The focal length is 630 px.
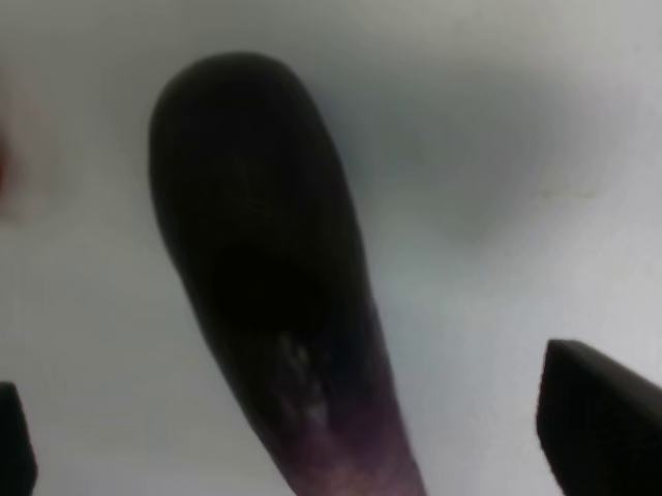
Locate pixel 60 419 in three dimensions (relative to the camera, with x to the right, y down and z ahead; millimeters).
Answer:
(-93, 53, 214)

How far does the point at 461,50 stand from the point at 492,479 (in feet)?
0.415

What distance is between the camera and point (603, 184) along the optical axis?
17.1 cm

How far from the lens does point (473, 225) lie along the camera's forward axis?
0.586ft

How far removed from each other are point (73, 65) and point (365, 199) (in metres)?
0.093

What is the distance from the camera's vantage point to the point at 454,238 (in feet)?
0.591

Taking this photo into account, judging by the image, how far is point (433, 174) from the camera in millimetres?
177

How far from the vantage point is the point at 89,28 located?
0.600 ft

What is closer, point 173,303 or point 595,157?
point 595,157

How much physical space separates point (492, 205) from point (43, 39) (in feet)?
0.451

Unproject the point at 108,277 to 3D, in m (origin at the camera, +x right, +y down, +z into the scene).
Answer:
(-0.072, 0.005, 0.200)

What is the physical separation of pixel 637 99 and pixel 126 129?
141 mm

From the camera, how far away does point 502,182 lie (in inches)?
6.88

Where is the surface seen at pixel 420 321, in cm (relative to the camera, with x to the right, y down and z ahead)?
(2.5, 1.8, 18.7)

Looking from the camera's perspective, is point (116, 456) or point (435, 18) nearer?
point (435, 18)

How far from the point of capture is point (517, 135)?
0.171 meters

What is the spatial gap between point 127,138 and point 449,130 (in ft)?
0.307

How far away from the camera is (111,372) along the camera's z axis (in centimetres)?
20.7

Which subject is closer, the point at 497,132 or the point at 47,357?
the point at 497,132

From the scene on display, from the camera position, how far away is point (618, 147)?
16.8 centimetres
